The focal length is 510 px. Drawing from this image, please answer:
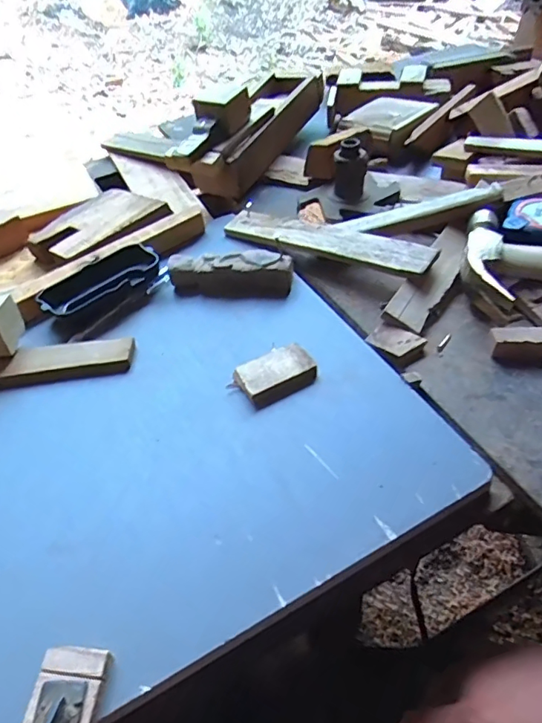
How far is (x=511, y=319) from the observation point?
17.10 inches

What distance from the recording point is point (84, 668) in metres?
0.258

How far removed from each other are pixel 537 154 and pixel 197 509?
504mm

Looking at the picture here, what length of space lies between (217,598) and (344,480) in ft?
0.348

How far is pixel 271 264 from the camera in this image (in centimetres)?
46.1

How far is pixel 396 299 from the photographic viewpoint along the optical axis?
0.429 metres

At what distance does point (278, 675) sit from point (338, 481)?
0.707 ft

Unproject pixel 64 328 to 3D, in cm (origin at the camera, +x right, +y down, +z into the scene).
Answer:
(-18.1, -2.8, 45.0)

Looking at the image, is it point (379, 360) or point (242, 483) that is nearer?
point (242, 483)

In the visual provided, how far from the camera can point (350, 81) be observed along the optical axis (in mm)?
746

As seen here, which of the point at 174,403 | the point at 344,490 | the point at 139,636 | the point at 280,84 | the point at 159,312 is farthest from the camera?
the point at 280,84

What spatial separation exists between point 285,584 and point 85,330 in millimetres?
283

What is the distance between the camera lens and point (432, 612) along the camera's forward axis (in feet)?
3.131

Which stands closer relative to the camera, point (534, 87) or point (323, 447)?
point (323, 447)

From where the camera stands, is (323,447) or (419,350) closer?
(323,447)

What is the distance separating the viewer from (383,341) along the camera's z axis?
1.353 ft

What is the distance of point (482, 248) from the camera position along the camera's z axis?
1.423 feet

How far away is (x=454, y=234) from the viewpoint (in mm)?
479

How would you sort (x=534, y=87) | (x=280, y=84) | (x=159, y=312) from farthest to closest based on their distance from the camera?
(x=280, y=84) → (x=534, y=87) → (x=159, y=312)

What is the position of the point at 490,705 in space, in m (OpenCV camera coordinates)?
(0.137, 0.215, 0.313)

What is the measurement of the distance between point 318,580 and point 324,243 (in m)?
0.307

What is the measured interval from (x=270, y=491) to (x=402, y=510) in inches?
3.30

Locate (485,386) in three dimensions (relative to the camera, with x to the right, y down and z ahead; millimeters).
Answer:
(163, 19, 383)
